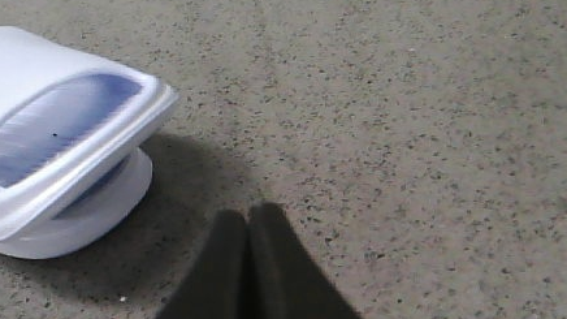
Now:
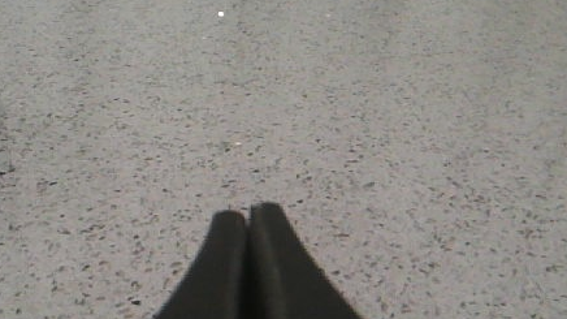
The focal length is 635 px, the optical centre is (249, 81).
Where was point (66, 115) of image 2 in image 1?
[375, 159]
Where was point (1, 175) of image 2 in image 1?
[328, 241]
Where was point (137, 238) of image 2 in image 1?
out of view
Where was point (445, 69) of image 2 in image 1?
out of view
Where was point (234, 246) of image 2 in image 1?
on the gripper
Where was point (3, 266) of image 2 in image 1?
out of view
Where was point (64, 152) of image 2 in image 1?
[383, 212]
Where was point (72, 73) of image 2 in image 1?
[368, 100]
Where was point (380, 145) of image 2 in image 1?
out of view
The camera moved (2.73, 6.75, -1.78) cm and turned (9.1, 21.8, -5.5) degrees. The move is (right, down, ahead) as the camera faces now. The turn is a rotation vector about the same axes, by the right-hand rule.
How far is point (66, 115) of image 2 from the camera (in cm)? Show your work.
Match in image 1: (375, 159)
Lens distortion: small
With the camera's turn undone = (375, 159) rotated by (-9.1, -21.8, 5.5) degrees = (117, 266)
Disparity in y = 266 - 115 = 151 px
Pixels from centre = 266 - 81 = 185 px
Depth = (focal length * move down - pixels from centre * move ahead) / disparity = (635 * 6.75 - 185 * (-1.78)) / 151 = (4286.25 - (-329.3)) / 151 = 4615.55 / 151 = 30.6 cm
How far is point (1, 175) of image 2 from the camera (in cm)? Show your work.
Match in image 1: (328, 241)
Lens distortion: small
With the camera's turn undone = (328, 241) rotated by (-9.1, -21.8, 5.5) degrees = (57, 357)
Disparity in y = 357 - 175 = 182 px
Pixels from centre = 357 - 81 = 276 px
Depth = (focal length * move down - pixels from centre * move ahead) / disparity = (635 * 6.75 - 276 * (-1.78)) / 182 = (4286.25 - (-491.28)) / 182 = 4777.53 / 182 = 26.3 cm
